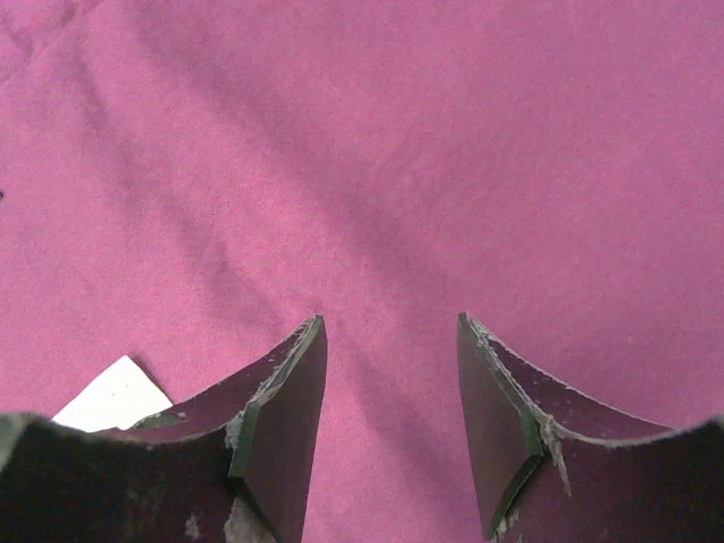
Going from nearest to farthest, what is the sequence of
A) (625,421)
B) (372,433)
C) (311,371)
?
(625,421) → (311,371) → (372,433)

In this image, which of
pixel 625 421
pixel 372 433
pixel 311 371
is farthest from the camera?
pixel 372 433

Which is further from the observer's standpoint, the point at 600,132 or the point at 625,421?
the point at 600,132

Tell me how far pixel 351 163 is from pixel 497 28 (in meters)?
0.089

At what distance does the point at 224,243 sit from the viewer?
0.208 meters

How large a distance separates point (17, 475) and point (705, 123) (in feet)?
0.844

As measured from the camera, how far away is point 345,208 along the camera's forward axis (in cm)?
20.8

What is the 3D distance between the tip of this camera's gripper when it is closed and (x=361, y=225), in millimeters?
69

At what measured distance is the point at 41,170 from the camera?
0.213 m

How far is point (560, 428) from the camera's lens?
0.217 ft

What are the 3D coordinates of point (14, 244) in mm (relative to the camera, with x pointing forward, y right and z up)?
(211, -143, 11)

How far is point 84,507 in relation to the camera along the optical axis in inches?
1.59

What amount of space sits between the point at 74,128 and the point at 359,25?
129 millimetres

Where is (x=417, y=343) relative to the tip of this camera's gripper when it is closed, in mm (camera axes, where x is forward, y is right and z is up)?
(53, 15, -13)

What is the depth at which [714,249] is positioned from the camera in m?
0.200

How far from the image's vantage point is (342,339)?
20.3 centimetres

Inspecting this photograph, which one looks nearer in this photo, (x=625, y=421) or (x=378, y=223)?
(x=625, y=421)

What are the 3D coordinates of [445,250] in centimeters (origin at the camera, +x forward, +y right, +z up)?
(20.5, 3.5, 0.9)

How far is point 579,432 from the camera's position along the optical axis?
0.207 feet

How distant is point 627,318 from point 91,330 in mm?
223

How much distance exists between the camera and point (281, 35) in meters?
0.215

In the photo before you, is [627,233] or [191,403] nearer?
[191,403]

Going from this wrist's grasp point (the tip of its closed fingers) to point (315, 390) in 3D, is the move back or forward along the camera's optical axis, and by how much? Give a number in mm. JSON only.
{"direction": "back", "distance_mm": 25}

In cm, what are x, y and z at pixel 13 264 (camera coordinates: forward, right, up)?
(21.0, -14.3, 0.3)

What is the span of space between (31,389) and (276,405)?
170mm

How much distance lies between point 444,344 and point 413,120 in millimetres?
97

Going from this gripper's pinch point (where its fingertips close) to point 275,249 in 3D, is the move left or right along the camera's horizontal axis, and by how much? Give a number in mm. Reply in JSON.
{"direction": "left", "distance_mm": 45}
